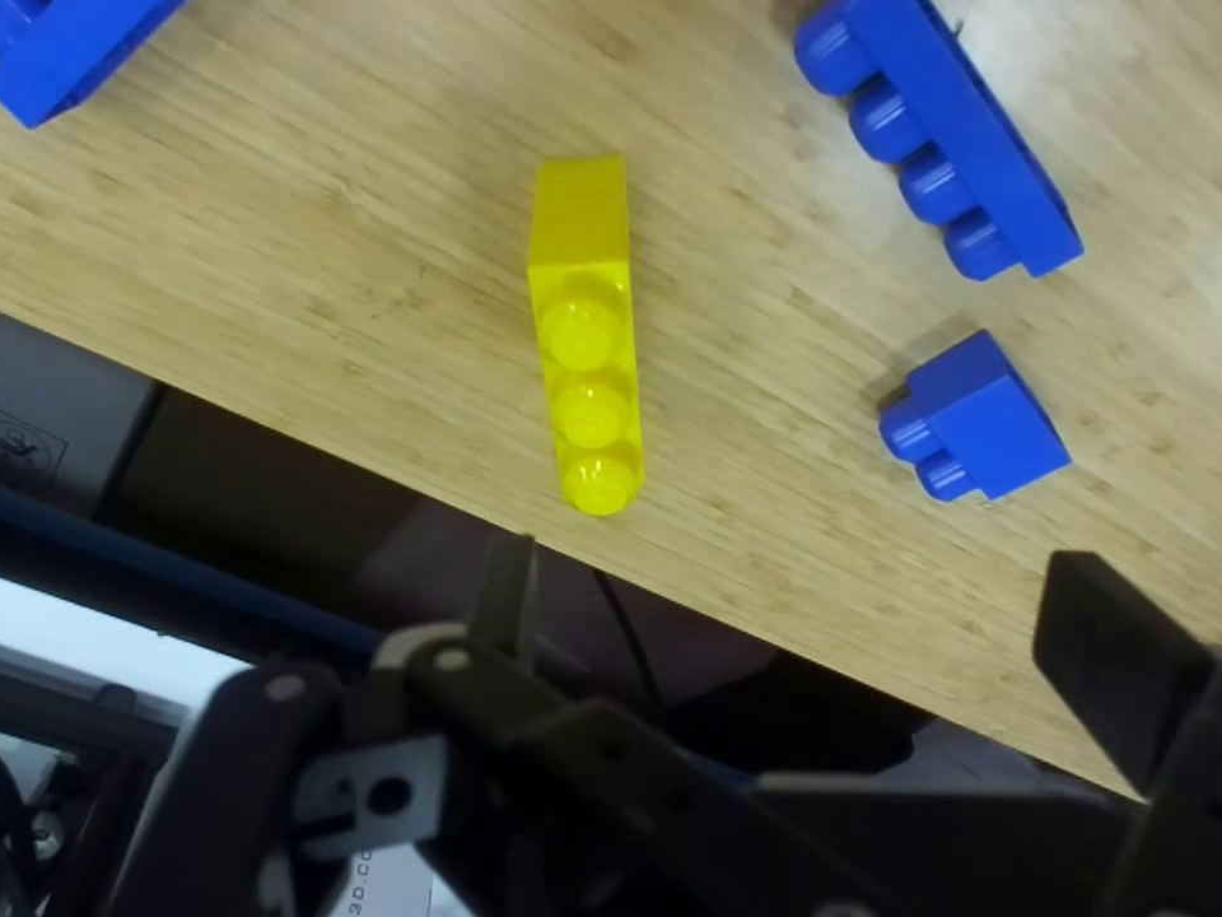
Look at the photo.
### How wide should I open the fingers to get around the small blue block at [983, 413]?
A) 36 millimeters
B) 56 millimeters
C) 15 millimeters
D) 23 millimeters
B

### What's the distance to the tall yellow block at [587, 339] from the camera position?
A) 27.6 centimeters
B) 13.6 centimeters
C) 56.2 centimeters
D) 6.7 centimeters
A

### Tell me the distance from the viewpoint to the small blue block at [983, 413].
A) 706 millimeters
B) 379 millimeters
B

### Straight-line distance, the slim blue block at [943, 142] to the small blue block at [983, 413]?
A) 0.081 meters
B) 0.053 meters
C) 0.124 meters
C

